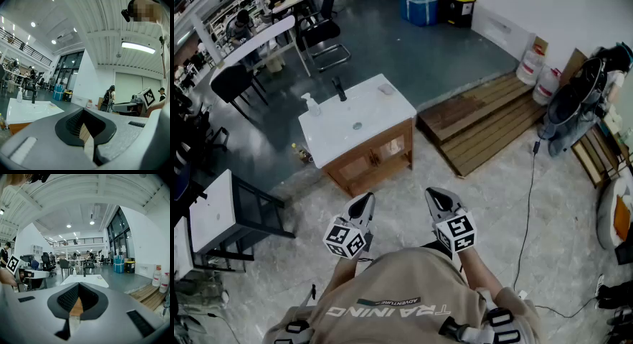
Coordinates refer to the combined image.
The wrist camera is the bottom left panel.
**Question:** Which is at less depth: pixel [118, 269] or the soap at pixel [99, 277]?
1: the soap at pixel [99, 277]
2: pixel [118, 269]
**Answer:** 1

**Question:** Does pixel [103, 222] sit beyond the 2.6 m mark from the camera?
1: Yes
2: No
**Answer:** 1

**Question:** Pixel [62, 226] or pixel [106, 276], farther from camera?
1: pixel [62, 226]
2: pixel [106, 276]
**Answer:** 1

**Question:** Which is further off, pixel [113, 280] or pixel [103, 229]?
1: pixel [113, 280]
2: pixel [103, 229]
**Answer:** 2

**Question:** Checking: how far is pixel [61, 268] from my camera right now?
1: 4.00 m
2: 2.04 m
3: 7.86 m
**Answer:** 2

